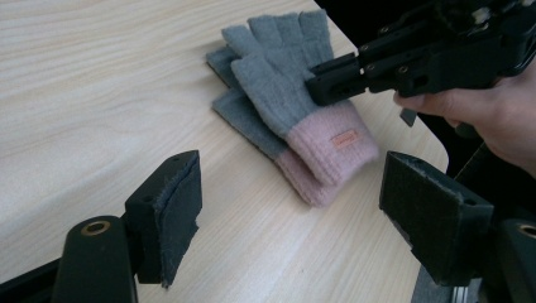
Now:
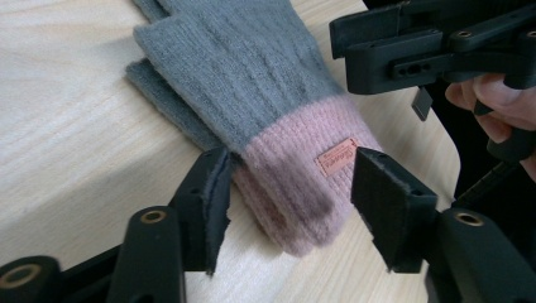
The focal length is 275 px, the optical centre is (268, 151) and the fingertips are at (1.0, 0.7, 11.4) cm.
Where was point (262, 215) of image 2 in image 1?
[297, 181]
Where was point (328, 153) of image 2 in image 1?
[338, 137]
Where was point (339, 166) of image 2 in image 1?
[345, 144]
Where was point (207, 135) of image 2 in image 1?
[262, 134]
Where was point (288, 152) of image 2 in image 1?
[314, 134]
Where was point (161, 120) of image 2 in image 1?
[232, 131]
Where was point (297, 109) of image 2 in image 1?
[318, 109]
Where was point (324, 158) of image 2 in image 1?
[335, 139]
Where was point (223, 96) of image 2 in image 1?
[276, 105]
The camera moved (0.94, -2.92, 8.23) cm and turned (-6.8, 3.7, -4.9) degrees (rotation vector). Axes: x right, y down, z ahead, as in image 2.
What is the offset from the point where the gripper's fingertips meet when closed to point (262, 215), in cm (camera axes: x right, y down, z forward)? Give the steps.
Same point in image 1: (297, 181)
Lens distortion: small
With the camera's turn undone = (297, 181) rotated by (6.8, -3.7, 4.9) degrees = (278, 150)
Parallax in y = 150 - 215 = -65 px
Pixels from centre = 150 - 151 = -1 px
Depth = (focal length * move down - pixels from centre * move ahead) / parallax = (275 * (-2.92) - (-1) * 8.23) / (-65) = (-803 - (-8.23)) / (-65) = -794.77 / (-65) = 12.2 cm
Right of the camera = (x - centre x) * depth / focal length = (262 - 268) * 12.2 / 275 = -0.3 cm
Down from the camera = (y - centre y) * depth / focal length = (215 - 151) * 12.2 / 275 = 2.8 cm
From the fingertips = (right, down, depth) - fingertips = (-0.3, 2.8, 12.2) - (1.0, 0.7, 11.4) = (-1.3, 2.1, 0.8) cm
Between the fingers? no
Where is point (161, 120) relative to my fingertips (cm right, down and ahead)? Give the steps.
Same point in image 1: (232, 131)
Lens distortion: small
With the camera's turn undone = (232, 131) rotated by (6.8, -3.7, 4.9) degrees = (216, 94)
Parallax in x = 216 - 161 = 55 px
Pixels from centre = 216 - 268 = -52 px
Depth = (focal length * move right - pixels from centre * move ahead) / parallax = (275 * 0.94 - (-52) * 8.23) / 55 = (258.5 - (-427.96)) / 55 = 686.46 / 55 = 12.5 cm
Right of the camera = (x - centre x) * depth / focal length = (161 - 268) * 12.5 / 275 = -4.9 cm
Down from the camera = (y - centre y) * depth / focal length = (120 - 151) * 12.5 / 275 = -1.4 cm
From the fingertips = (right, down, depth) - fingertips = (-4.9, -1.4, 12.5) - (1.0, 0.7, 11.4) = (-5.9, -2.1, 1.1) cm
Between the fingers? no
